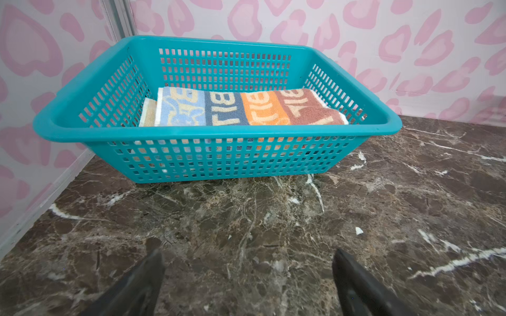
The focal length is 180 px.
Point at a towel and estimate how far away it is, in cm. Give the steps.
Location: (185, 107)
Edge pixels: (156, 106), (326, 106)
Size in pixels = 326 - 156 = 170 px
True size ≈ 25.3 cm
Depth = focal length · true size / size in pixels = 180 · 25.3 / 170 = 26.8 cm
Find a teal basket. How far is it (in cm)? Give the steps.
Location: (92, 114)
Edge pixels: (43, 109), (390, 109)
Size in pixels = 390 - 43 = 347 px
True size ≈ 34.4 cm
Depth = focal length · true size / size in pixels = 180 · 34.4 / 347 = 17.8 cm
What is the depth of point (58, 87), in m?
0.26
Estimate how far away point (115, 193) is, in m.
0.22
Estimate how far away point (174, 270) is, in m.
0.17
